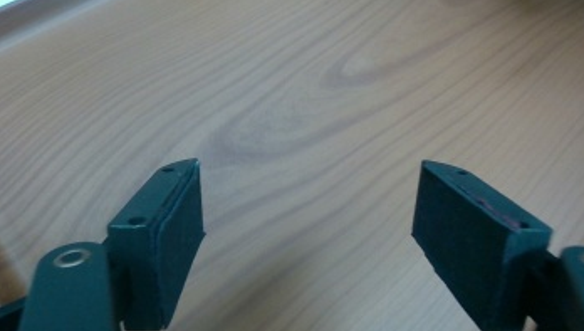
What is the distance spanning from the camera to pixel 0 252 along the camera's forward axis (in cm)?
13.2

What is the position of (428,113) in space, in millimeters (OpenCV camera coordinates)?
(70, -27, 191)

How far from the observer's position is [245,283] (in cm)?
14.4

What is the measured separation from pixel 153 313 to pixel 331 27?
0.580ft

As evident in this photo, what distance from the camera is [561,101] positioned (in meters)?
0.209

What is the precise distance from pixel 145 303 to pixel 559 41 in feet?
0.880

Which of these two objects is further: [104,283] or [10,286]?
[10,286]

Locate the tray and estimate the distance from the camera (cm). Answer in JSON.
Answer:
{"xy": [296, 93], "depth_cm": 18.2}

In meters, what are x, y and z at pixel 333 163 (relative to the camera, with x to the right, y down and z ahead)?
(0.019, -0.001, 0.170)

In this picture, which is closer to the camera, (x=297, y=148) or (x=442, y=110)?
(x=297, y=148)

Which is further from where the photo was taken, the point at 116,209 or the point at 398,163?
the point at 398,163

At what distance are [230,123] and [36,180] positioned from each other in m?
0.086

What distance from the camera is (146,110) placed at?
0.166 m

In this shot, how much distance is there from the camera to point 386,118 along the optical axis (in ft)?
0.608

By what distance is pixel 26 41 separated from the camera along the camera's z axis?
0.559ft

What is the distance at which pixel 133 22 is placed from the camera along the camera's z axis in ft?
0.605

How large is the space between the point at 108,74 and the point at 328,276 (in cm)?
13.7

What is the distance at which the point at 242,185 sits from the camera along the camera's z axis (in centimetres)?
15.9
